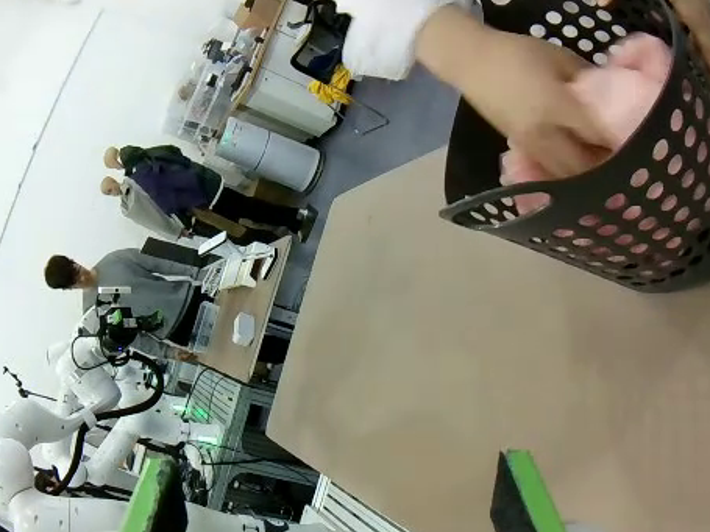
Looking at this photo, what's the depth of the point at <451, 100>? I need it in centimetres. A rough figure will do. Answer in a sentence.
=> The camera is 301 cm from the point at <451, 100>.
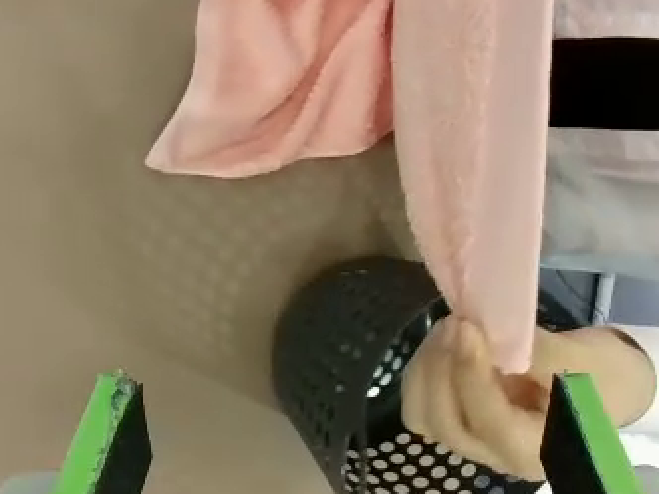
Looking at this photo, what's the depth of the point at <330, 197>? I need it in centimetres. A rough figure will do. Answer in a sentence.
=> The camera is 67 cm from the point at <330, 197>.
